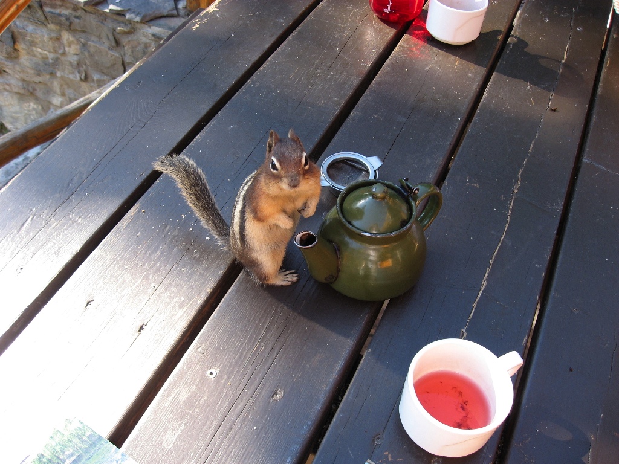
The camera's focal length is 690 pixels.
Please work out how wide the teapot lid is. Answer in inches. Just the number.
2.5
Could you tell me the width of the green enamel teapot? Answer in inches. Just the number.
5.7
Is the white cup at (x=475, y=371) more than 7 inches in width?
no
Quick one: the teapot lid or the golden-mantled ground squirrel, which is farther out from the camera?
golden-mantled ground squirrel
What's the spatial distance between the white cup at (x=475, y=371) and the green enamel teapot at (x=372, y=239)? Answer in inches. Just the number.
6.0
Tell me the distance from the camera to the green enamel teapot. Answer in inches. Just the number.
25.5
